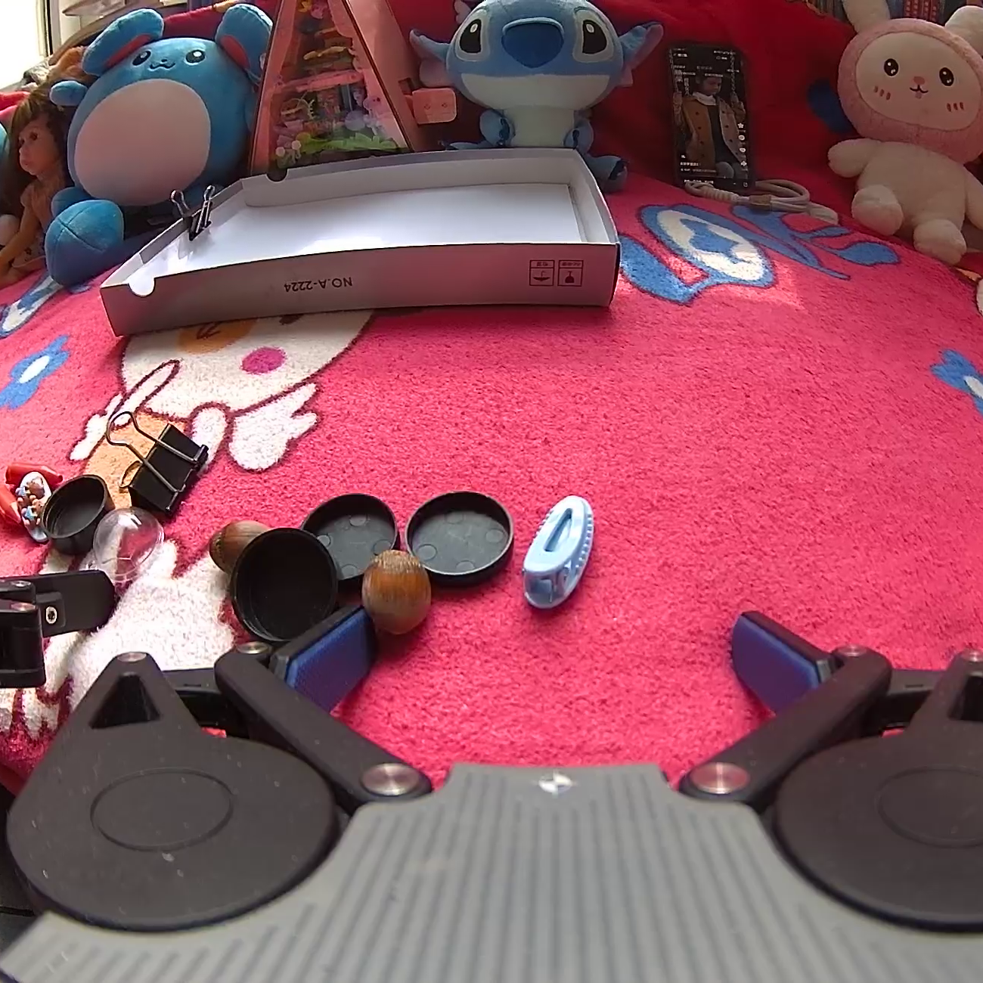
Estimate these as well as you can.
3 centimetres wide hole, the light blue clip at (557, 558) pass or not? yep
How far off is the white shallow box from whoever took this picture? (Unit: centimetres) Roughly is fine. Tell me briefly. Depth: 36 centimetres.
